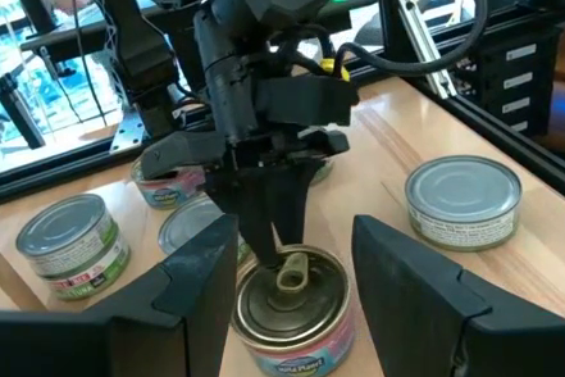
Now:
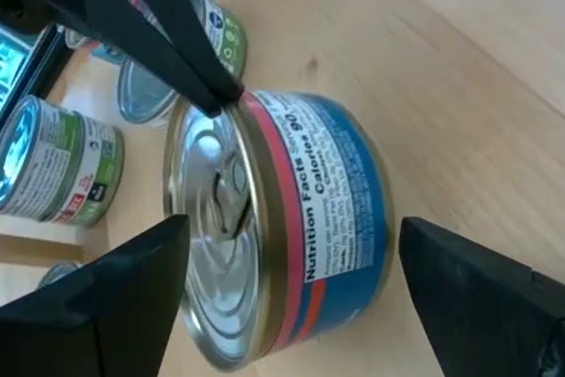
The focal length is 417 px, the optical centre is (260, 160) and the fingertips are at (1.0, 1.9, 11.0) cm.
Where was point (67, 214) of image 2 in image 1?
[67, 283]
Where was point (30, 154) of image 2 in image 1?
[86, 233]
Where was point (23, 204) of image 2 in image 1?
[53, 261]
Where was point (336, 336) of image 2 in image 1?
out of view
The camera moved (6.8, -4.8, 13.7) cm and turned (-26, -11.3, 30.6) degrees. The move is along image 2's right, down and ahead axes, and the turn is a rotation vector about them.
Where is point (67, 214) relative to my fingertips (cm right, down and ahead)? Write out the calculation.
Same point in image 1: (67, 283)
Lens distortion: small
Without the rotation = (67, 283) rotated by (26, 11.3, -30.6) degrees = (197, 148)
Shift in x = 197 - 67 = 130 px
Pixels from centre = 197 - 260 = -63 px
Depth = (focal length · move right - pixels from centre · move ahead) / shift = (417 · 6.8 - (-63) · 13.7) / 130 = (2835.6 - (-863.1)) / 130 = 3698.7 / 130 = 28.5 cm
Right of the camera = (x - centre x) · depth / focal length = (67 - 260) · 28.5 / 417 = -13.2 cm
Down from the camera = (y - centre y) · depth / focal length = (214 - 160) · 28.5 / 417 = 3.7 cm
From the fingertips = (right, down, depth) - fingertips = (-13.2, 3.7, 28.5) - (1.0, 1.9, 11.0) = (-14.2, 1.8, 17.5) cm
Between the fingers? no
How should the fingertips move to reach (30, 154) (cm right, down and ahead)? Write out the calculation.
Same point in image 1: (86, 233)
Lens distortion: small
Without the rotation = (86, 233) rotated by (26, 11.3, -30.6) degrees = (184, 103)
Shift in x = 184 - 30 = 154 px
Pixels from centre = 184 - 260 = -76 px
Depth = (focal length · move right - pixels from centre · move ahead) / shift = (417 · 6.8 - (-76) · 13.7) / 154 = (2835.6 - (-1041.2)) / 154 = 3876.8 / 154 = 25.2 cm
Right of the camera = (x - centre x) · depth / focal length = (30 - 260) · 25.2 / 417 = -13.9 cm
Down from the camera = (y - centre y) · depth / focal length = (154 - 160) · 25.2 / 417 = -0.4 cm
From the fingertips = (right, down, depth) - fingertips = (-13.9, -0.4, 25.2) - (1.0, 1.9, 11.0) = (-14.9, -2.3, 14.2) cm
Between the fingers? no
